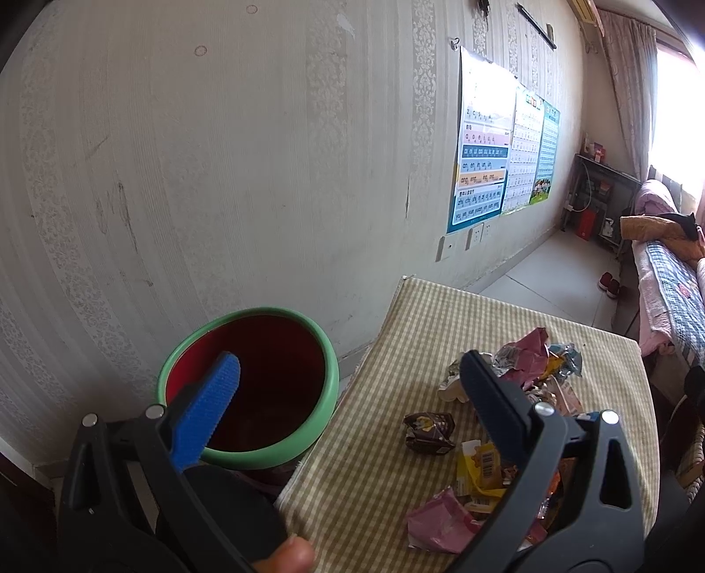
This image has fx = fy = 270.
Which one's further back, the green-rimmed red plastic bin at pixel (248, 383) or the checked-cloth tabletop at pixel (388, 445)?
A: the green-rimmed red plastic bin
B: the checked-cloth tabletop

A: the green-rimmed red plastic bin

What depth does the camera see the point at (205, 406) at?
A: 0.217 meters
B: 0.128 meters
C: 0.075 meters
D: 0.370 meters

C: 0.075 meters

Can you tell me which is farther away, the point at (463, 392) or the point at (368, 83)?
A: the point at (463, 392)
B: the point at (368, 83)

B: the point at (368, 83)

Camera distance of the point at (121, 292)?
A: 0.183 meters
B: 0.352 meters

B: 0.352 meters

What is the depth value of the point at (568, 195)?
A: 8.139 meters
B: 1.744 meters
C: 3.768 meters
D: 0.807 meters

B: 1.744 meters

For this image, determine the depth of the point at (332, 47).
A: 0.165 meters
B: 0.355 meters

B: 0.355 meters

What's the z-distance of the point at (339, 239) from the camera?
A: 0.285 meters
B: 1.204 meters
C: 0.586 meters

C: 0.586 meters

